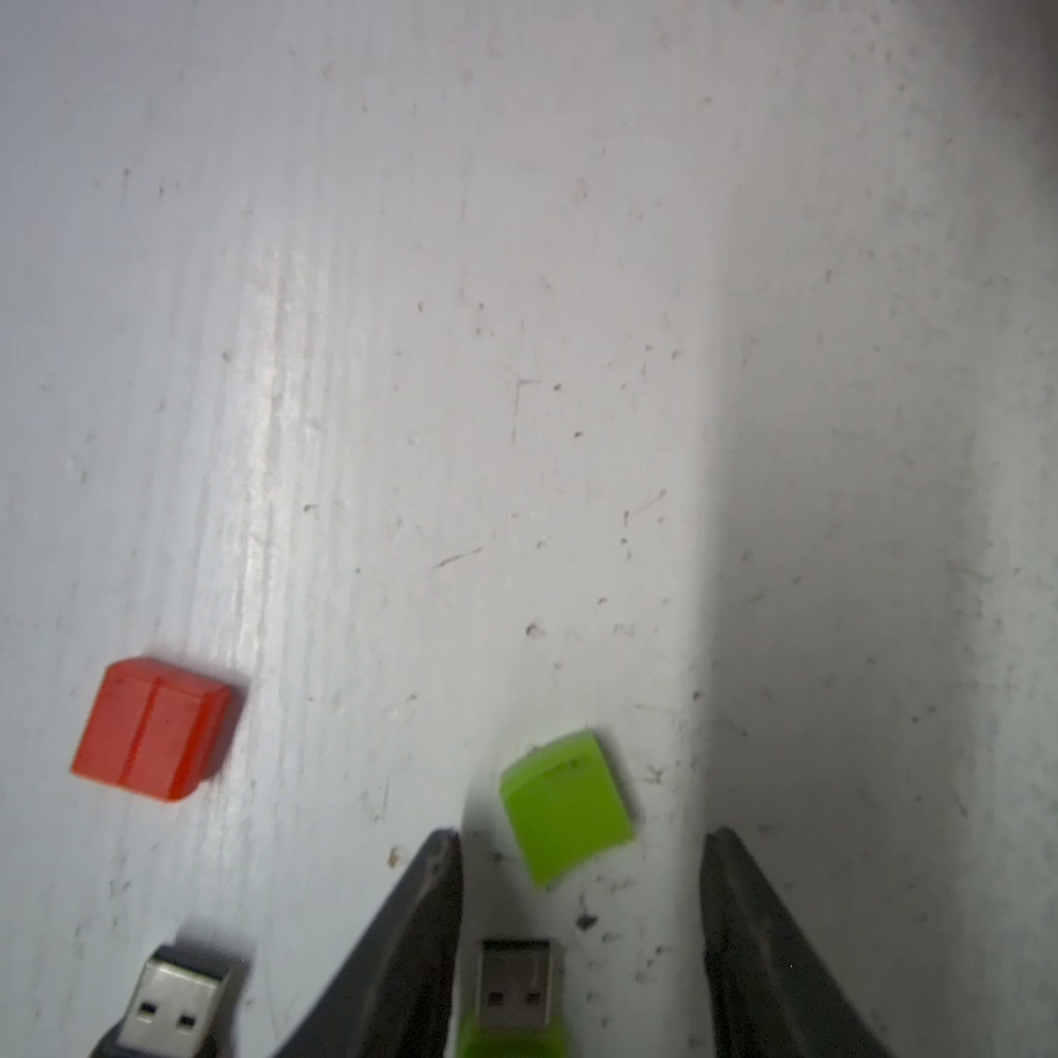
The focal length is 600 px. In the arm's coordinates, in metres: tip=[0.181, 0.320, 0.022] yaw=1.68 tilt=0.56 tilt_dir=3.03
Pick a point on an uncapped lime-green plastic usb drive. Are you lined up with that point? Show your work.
Uncapped lime-green plastic usb drive: pixel (518, 994)
Spot straight below the gripper: (582, 853)
Gap right in the picture ≈ -0.010 m
Gap up in the picture ≈ -0.022 m
Picture right, in the arm's axes = (cos(yaw), sin(yaw)) = (cos(1.68), sin(1.68)) = (-0.109, 0.994)
Picture up, in the arm's axes = (-sin(yaw), cos(yaw)) = (-0.994, -0.109)
Move = gap right * picture right + gap up * picture up = -0.010 * (-0.109, 0.994) + (-0.022) * (-0.994, -0.109) = (0.023, -0.008) m
Goal = tip + move = (0.181, 0.320) + (0.023, -0.008) = (0.204, 0.312) m
Length of the move = sqrt(0.023^2 + (-0.008)^2) = 0.024 m
Lined up (within 0.02 m)? 0.024 >= 0.02, so no
